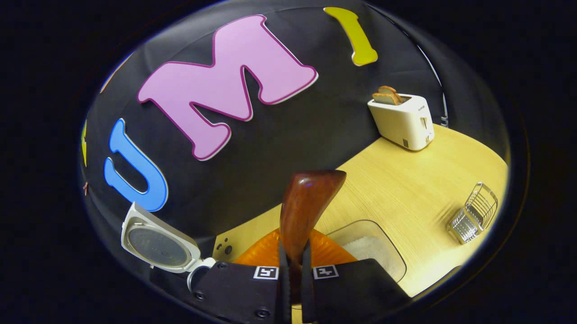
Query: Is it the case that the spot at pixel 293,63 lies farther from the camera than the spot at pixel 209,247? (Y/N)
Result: N
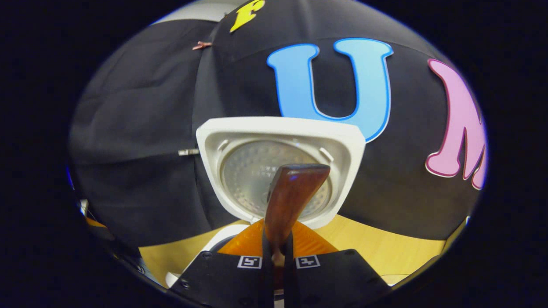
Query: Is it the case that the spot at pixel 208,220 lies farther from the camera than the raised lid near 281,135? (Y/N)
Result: Y
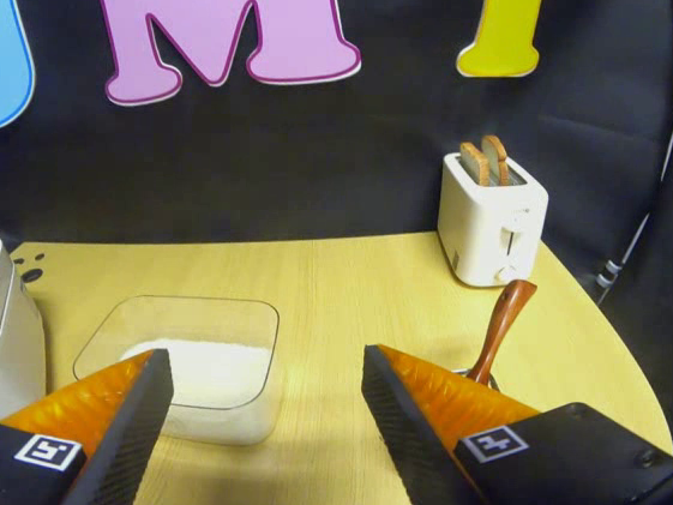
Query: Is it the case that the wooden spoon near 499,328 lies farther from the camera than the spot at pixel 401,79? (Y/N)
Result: N
